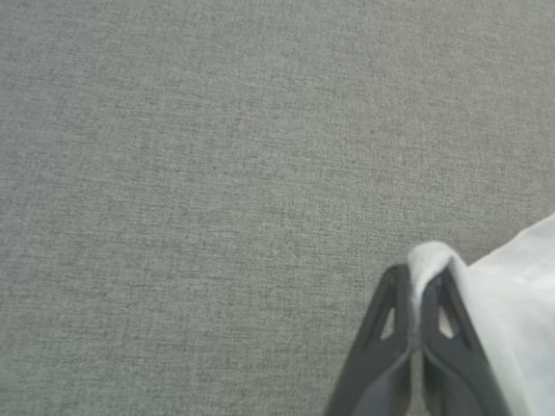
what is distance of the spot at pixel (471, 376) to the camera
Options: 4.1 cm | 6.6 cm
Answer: 6.6 cm
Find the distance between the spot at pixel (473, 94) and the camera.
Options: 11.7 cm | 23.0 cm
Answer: 23.0 cm
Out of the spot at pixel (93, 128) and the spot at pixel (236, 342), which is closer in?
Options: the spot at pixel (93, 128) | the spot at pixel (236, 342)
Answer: the spot at pixel (236, 342)
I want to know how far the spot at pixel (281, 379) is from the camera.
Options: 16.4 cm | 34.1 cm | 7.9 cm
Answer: 16.4 cm
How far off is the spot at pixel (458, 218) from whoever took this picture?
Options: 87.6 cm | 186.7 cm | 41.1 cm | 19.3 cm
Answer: 19.3 cm
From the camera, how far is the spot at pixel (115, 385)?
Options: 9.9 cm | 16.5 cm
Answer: 16.5 cm
